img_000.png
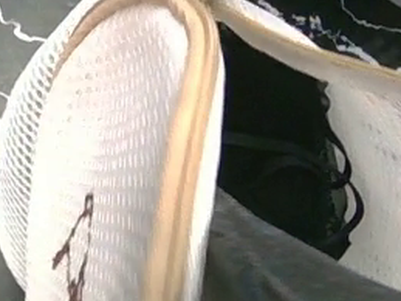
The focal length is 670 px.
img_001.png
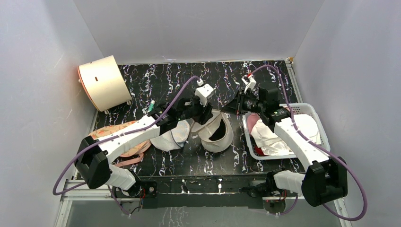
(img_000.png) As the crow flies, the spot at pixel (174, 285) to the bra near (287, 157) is 10 in.
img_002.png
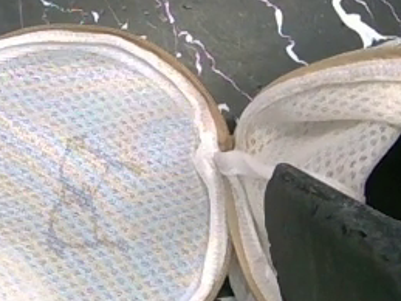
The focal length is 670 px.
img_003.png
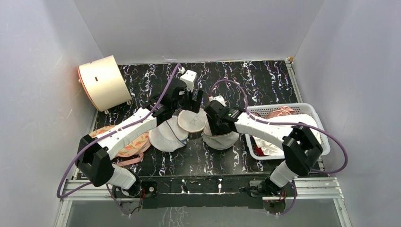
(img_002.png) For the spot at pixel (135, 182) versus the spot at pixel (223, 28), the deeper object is the spot at pixel (223, 28).
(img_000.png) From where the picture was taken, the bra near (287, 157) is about 14 in away.
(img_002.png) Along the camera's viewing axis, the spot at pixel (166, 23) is 14 in out.
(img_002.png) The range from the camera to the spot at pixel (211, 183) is 12 in.
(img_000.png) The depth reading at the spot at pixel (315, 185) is 14 in.
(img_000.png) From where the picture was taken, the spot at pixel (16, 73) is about 13 in away.
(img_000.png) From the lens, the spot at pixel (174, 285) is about 4 in away.
